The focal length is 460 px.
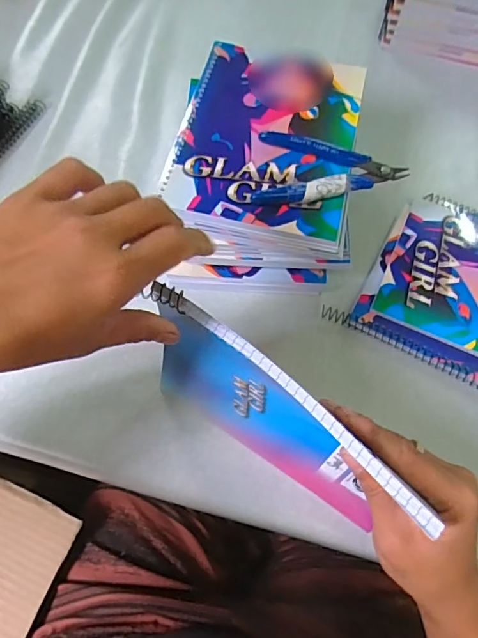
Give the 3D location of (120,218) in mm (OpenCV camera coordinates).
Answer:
(-56, -47, 216)

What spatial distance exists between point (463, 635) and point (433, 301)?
0.821 ft

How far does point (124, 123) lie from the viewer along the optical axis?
1.707ft

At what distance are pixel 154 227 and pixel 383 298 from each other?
0.254 m

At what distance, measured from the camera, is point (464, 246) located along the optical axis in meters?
0.434

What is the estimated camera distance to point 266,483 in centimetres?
35.7

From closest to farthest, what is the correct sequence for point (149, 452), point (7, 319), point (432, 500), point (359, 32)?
point (7, 319) < point (432, 500) < point (149, 452) < point (359, 32)

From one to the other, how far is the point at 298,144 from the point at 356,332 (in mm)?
167

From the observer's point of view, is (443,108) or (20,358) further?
(443,108)

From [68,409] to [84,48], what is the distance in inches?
17.61

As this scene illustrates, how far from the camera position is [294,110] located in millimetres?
401

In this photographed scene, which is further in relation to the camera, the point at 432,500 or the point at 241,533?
the point at 241,533

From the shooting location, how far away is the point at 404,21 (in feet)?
1.803

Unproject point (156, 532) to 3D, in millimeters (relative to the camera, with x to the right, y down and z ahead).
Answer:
(-84, 217, 467)

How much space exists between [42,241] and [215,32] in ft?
1.665

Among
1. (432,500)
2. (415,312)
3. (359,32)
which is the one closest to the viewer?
(432,500)

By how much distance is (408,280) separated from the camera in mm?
417

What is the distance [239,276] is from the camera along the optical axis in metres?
0.417

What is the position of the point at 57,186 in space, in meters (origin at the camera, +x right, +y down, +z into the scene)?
(-0.086, -0.062, 0.216)

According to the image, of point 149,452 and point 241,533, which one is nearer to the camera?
point 149,452

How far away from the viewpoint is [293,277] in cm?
41.8

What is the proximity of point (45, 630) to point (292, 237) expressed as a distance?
1.344ft

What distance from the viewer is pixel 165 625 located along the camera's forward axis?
405 millimetres
